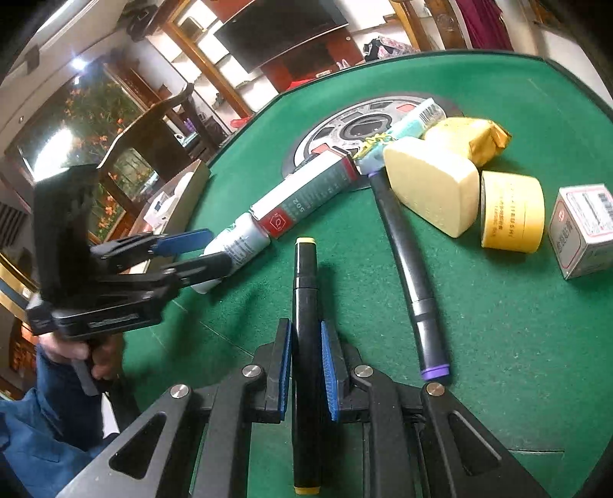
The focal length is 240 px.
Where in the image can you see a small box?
(582,230)

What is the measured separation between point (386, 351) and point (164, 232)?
32.0 centimetres

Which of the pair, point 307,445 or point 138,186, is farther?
point 138,186

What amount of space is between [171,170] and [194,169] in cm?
22.7

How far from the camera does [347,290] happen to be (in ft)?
0.45

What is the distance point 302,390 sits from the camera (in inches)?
3.88

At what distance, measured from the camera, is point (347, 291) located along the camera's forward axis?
0.449ft

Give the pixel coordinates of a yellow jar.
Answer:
[512, 211]

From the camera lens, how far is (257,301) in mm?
171

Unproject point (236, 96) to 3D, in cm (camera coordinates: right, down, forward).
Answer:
(-81.1, -208.7, 230.3)

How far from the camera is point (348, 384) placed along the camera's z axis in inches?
2.91

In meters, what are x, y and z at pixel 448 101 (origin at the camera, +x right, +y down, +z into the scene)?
(0.173, -0.192, 0.186)

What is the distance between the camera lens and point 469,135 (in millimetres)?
102

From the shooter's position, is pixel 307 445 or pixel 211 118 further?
pixel 211 118

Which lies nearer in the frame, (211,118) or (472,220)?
(472,220)

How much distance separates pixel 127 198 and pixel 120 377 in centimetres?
45.8

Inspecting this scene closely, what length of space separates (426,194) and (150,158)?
67.5 centimetres

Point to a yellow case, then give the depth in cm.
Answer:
[429,192], 10.5 cm

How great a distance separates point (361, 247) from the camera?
0.489 ft

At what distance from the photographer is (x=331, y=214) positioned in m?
0.18
